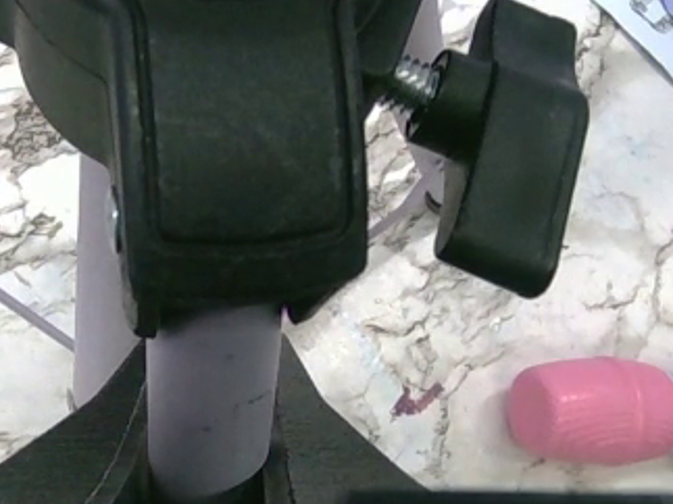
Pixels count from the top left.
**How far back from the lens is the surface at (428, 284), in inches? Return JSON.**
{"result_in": 15}

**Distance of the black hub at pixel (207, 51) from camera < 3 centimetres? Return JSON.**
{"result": false}

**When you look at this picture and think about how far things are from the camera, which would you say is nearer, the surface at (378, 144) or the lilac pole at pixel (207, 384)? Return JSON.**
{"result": "lilac pole at pixel (207, 384)"}

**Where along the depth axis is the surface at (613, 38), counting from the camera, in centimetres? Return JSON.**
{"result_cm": 47}

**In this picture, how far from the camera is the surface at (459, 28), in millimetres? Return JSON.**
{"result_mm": 435}

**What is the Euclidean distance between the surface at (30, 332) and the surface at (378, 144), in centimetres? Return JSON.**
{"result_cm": 18}

